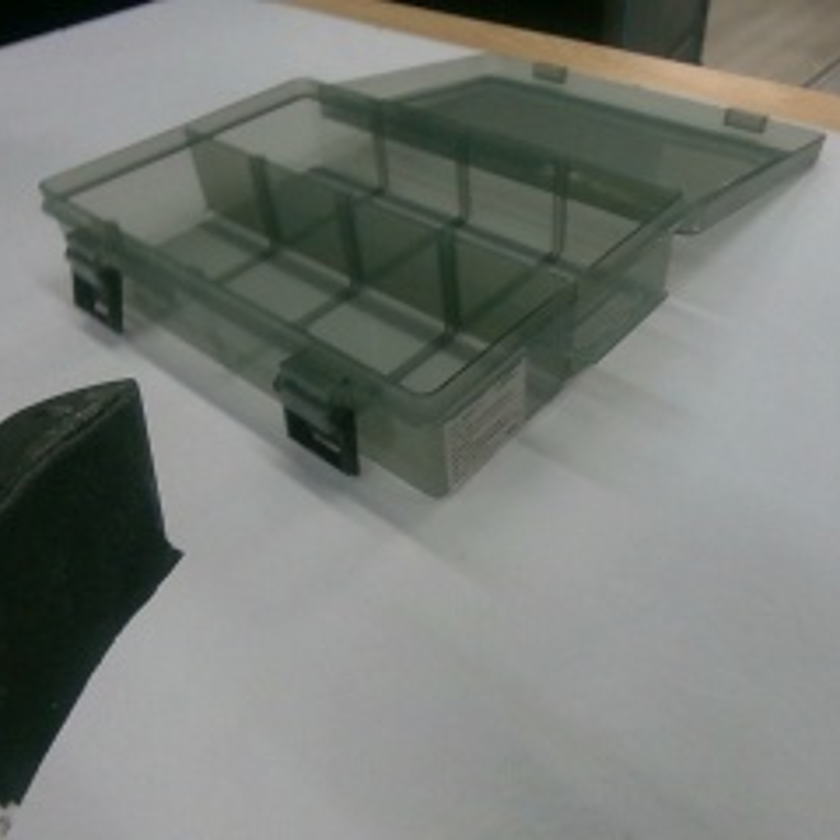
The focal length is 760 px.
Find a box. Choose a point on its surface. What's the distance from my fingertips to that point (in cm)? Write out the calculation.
Where the fingertips would meet: pixel (538, 463), depth ≈ 11.2 cm
Box: pixel (369, 264), depth ≈ 28.1 cm
Ahead = object depth - fingertip depth = 28.1 - 11.2 = 16.9 cm
Right of the fingertips ≈ -4.9 cm
Down from the fingertips ≈ -6.4 cm
Straight-line distance = sqrt(ahead^2 + right^2 + down^2) = sqrt(16.9^2 + (-4.9)^2 + (-6.4)^2) = 18.7 cm
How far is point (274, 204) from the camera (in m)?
0.299
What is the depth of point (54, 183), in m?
0.281
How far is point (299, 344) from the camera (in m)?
0.209
